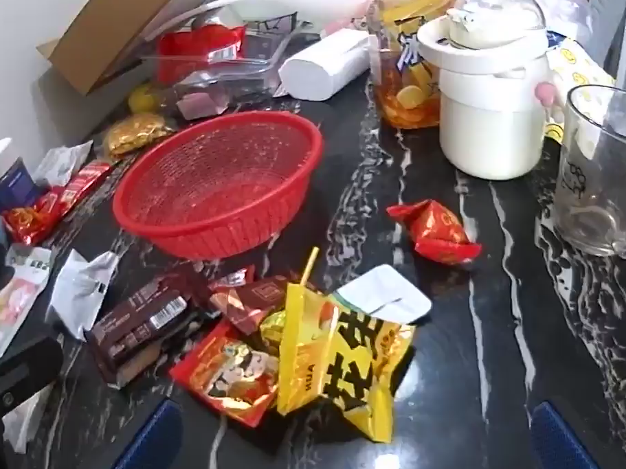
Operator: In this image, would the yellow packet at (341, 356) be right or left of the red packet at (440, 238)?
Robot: left
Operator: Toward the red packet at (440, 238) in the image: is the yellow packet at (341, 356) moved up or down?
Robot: up
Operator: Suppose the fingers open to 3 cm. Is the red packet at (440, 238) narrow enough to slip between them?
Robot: no
